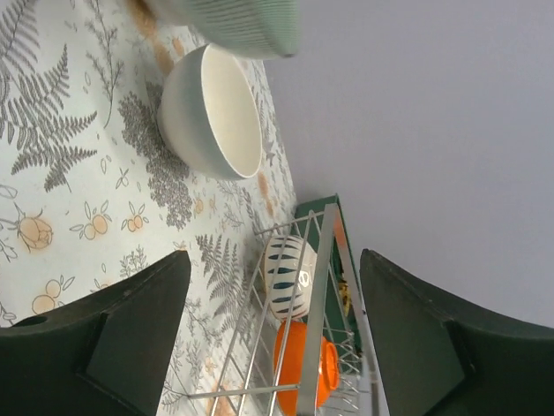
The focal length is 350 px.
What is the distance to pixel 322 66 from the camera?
64.8 centimetres

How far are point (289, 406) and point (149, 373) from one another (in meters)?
0.34

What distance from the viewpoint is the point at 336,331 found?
0.60 metres

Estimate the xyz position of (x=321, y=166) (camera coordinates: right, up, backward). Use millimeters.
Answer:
(92, 86, -720)

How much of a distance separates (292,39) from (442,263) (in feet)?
2.31

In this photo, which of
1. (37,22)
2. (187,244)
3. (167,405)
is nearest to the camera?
(37,22)

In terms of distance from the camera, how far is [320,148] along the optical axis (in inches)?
27.84

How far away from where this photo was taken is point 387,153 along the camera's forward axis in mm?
679

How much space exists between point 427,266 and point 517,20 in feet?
1.55

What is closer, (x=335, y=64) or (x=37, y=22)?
(x=37, y=22)

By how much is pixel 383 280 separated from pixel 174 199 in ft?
0.76

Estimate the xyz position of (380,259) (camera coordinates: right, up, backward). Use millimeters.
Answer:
(38, -19, -126)

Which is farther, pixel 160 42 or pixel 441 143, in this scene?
pixel 441 143

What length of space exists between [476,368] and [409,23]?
0.66 meters

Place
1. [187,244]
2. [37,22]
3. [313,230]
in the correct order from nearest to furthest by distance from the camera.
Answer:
[37,22]
[187,244]
[313,230]

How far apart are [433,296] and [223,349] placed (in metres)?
0.30

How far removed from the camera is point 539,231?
0.66m

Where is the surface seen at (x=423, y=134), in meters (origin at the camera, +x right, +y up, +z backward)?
(0.276, 0.137, -0.650)

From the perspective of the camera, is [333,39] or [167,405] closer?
[167,405]

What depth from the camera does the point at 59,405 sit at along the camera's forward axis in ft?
0.21

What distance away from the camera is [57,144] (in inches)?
8.04

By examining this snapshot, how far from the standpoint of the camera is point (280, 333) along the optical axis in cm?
41.6

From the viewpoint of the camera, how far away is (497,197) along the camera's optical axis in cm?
65.8
